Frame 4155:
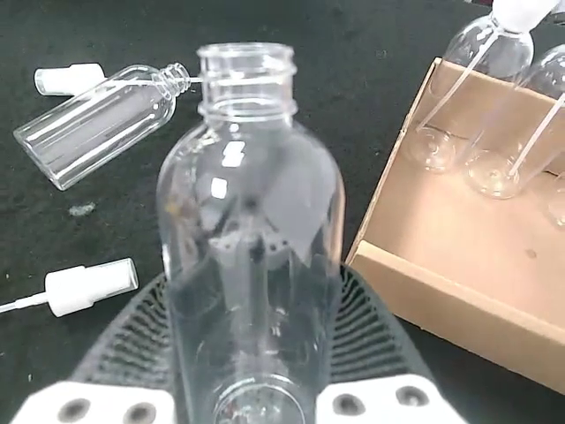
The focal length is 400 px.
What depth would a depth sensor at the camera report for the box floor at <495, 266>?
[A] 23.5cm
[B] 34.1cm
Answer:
A
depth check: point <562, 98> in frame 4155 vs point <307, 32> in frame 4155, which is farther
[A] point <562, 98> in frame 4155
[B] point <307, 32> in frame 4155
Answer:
B
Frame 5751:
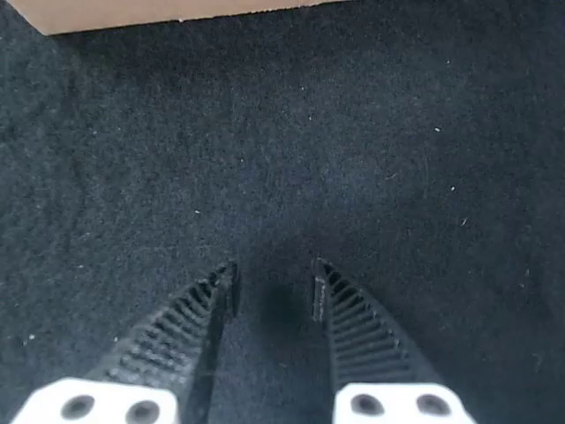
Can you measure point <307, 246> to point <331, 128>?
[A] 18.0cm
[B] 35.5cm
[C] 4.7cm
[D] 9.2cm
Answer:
C
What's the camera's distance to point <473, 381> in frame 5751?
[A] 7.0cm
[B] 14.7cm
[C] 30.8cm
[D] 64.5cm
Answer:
B
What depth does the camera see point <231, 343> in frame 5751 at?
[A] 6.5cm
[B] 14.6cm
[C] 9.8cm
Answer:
B
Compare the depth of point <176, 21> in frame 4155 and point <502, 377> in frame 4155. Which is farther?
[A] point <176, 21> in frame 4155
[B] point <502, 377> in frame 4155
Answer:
A
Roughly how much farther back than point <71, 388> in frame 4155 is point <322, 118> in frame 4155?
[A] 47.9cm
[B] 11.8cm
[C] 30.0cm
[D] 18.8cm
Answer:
D
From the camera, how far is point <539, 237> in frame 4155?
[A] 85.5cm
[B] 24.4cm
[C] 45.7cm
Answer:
B
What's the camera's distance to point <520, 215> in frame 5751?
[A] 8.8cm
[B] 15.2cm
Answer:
B
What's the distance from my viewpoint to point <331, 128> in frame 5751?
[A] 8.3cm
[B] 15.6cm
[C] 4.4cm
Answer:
B
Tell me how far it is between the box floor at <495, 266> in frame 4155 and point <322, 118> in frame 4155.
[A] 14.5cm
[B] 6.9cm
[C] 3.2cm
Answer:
A
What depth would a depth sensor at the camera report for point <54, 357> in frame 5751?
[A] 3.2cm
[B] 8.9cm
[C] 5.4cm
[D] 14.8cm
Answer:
D
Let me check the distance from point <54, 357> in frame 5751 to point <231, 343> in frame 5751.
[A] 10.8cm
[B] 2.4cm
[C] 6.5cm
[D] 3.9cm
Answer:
C
